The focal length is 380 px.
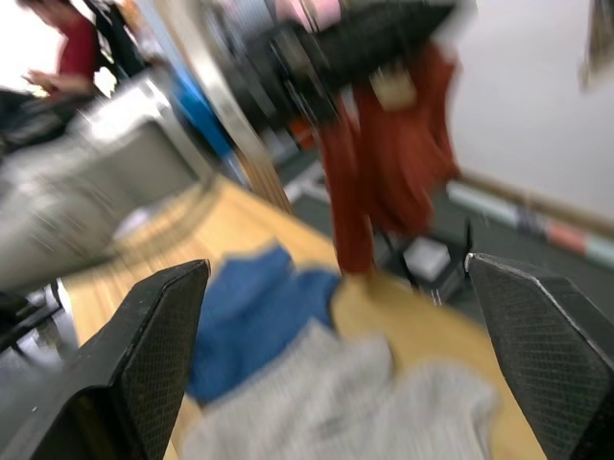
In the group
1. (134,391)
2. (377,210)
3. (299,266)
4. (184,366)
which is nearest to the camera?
(134,391)

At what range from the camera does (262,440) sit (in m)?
0.294

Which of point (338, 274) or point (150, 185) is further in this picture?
point (338, 274)

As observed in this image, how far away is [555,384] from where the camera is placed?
6.8cm

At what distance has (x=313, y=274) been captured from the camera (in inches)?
15.93

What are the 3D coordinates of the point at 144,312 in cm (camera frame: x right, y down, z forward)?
(-3.0, 1.6, 6.9)

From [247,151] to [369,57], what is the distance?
74 mm

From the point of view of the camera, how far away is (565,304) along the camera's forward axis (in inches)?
2.68

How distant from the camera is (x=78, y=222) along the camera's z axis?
0.583ft

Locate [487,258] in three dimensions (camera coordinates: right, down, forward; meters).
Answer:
(0.047, 0.008, 0.097)

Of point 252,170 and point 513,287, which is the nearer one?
point 513,287

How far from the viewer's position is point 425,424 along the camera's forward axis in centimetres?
26.5

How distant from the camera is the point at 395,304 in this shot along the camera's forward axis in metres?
0.356

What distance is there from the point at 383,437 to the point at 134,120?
0.259m

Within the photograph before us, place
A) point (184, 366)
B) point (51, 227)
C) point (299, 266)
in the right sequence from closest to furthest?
point (184, 366)
point (51, 227)
point (299, 266)

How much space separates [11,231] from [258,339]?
24.2 cm

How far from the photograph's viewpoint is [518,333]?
8.0cm

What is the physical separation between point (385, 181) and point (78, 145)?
0.640 ft

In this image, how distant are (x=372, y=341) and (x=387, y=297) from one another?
0.172 ft

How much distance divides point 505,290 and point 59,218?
18.4 cm

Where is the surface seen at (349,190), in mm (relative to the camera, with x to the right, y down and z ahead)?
(33, -30, 298)

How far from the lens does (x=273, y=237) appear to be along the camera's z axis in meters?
0.498

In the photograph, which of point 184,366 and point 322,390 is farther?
point 322,390
